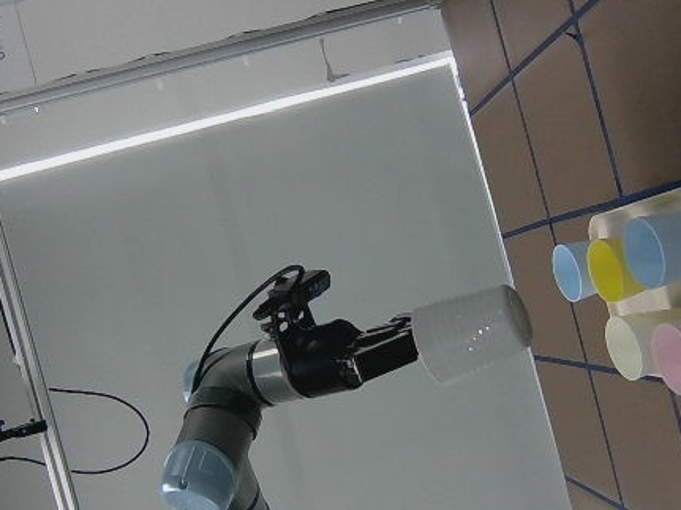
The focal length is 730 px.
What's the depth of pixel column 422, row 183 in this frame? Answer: About 229.7 centimeters
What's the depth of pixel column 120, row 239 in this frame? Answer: About 220.9 centimeters
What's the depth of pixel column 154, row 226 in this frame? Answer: About 221.8 centimeters
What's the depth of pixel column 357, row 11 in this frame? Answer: About 139.9 centimeters
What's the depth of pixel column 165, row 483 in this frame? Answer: About 69.5 centimeters
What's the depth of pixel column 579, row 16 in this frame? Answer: About 94.2 centimeters
